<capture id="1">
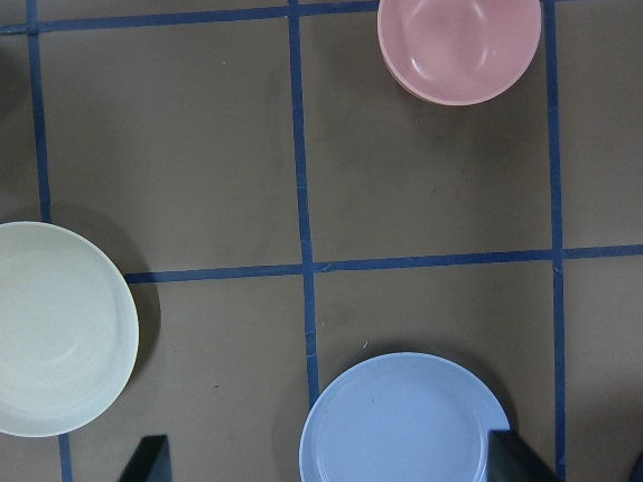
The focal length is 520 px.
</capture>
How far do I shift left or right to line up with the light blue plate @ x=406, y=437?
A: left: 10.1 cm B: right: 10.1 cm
B: right: 10.1 cm

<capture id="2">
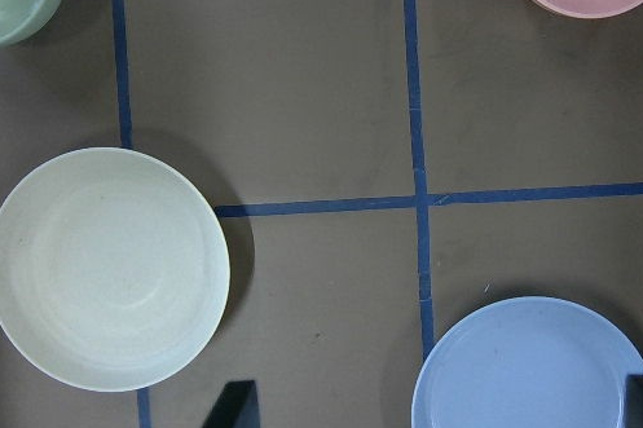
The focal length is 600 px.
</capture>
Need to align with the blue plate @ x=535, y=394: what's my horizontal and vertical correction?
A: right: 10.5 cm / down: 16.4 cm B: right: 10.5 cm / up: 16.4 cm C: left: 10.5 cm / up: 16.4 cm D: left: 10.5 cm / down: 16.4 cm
A: right: 10.5 cm / down: 16.4 cm

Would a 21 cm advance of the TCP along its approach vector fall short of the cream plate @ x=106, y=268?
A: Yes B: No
A: Yes

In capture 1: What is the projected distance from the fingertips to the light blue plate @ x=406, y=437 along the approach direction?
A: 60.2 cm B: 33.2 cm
B: 33.2 cm

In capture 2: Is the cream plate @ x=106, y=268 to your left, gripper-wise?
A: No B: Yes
B: Yes

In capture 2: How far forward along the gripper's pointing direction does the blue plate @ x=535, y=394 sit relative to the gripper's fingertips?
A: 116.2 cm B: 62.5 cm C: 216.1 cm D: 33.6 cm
D: 33.6 cm

